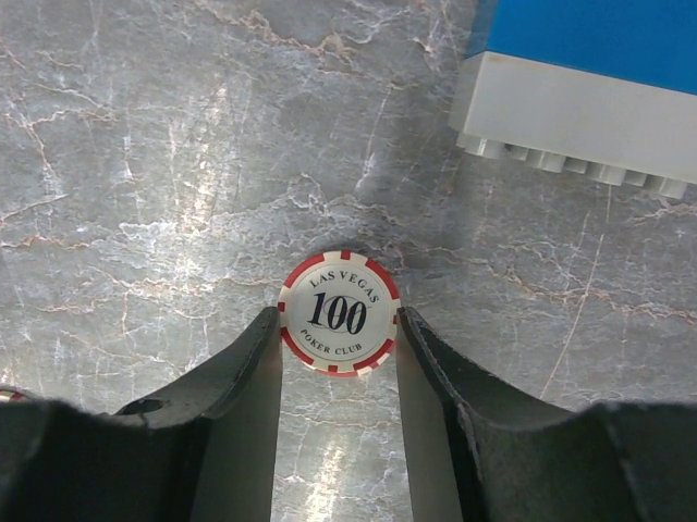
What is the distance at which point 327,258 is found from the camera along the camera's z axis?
0.487 feet

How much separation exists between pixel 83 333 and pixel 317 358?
92mm

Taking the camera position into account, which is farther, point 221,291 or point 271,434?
point 221,291

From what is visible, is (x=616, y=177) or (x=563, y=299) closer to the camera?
(x=616, y=177)

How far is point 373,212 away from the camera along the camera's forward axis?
0.503ft

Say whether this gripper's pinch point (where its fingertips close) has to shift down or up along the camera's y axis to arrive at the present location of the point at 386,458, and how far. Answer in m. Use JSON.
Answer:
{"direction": "down", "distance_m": 0.061}

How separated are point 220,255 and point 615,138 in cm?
12.2

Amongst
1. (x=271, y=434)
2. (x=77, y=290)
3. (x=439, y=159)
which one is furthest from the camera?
(x=77, y=290)

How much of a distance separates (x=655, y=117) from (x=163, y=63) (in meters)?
0.13

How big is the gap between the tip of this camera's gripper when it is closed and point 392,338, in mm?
19

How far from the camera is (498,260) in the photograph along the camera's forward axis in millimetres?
156

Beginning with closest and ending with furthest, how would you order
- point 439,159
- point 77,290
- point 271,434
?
point 271,434 → point 439,159 → point 77,290

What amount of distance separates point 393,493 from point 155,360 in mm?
109

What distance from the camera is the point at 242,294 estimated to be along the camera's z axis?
0.545ft

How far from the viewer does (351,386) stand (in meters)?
0.18

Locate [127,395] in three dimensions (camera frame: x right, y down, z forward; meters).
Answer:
(-0.087, 0.053, 0.184)

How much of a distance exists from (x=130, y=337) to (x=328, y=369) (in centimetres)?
7.8

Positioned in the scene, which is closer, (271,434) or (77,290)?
(271,434)

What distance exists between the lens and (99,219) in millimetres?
160

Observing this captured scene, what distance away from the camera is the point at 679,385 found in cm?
16.7

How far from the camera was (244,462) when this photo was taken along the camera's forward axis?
78mm

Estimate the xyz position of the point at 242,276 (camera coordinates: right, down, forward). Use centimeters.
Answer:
(-3.7, 0.6, 16.4)

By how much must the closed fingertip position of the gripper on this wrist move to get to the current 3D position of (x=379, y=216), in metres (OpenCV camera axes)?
(0.012, -0.032, 0.004)

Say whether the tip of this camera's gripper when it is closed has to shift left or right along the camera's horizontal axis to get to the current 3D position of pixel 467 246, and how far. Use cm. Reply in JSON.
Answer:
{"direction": "right", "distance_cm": 4.1}

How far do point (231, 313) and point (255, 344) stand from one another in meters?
0.07

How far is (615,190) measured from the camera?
14.6 centimetres

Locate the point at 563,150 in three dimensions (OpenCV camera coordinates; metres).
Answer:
(0.052, -0.027, 0.113)
